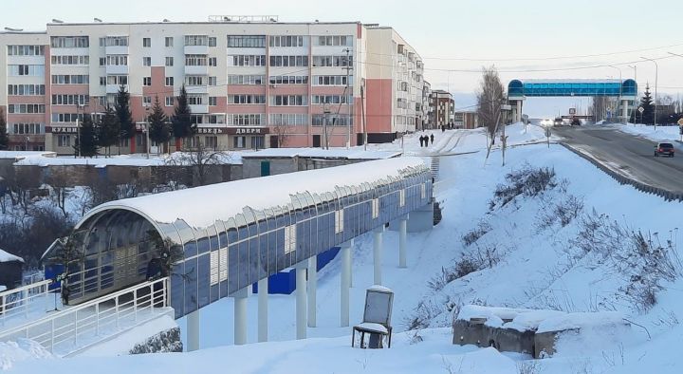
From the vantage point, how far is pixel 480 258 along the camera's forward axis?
33812 millimetres

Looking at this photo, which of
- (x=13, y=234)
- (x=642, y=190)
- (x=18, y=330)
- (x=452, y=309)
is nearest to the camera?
(x=18, y=330)

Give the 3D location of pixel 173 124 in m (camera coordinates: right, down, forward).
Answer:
(-14.82, -5.47, 75.94)

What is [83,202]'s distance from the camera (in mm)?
54594

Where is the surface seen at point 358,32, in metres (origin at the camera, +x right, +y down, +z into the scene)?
(1.51, -13.99, 78.31)

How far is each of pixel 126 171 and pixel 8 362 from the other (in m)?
50.5

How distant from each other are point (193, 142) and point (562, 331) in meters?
68.6

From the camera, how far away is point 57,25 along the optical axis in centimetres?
7931

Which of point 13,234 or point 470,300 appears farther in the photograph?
point 13,234

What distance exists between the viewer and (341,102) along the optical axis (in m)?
77.4

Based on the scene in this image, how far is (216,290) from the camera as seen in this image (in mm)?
19297

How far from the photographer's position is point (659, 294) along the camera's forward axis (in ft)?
49.9

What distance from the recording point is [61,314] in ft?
42.7

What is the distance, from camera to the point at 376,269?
35.1 meters

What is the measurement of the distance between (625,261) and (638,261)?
2.03 ft

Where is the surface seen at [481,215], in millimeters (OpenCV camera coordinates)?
(7489, 1548, 46188)

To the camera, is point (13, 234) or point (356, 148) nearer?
point (13, 234)

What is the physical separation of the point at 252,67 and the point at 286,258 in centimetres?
5728

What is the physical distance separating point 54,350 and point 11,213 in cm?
4387

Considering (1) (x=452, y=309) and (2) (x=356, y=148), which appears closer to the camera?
(1) (x=452, y=309)

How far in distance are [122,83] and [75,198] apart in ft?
83.2

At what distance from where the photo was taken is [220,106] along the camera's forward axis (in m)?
79.8

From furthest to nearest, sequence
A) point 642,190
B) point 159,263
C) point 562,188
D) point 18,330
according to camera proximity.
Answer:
point 562,188, point 642,190, point 159,263, point 18,330
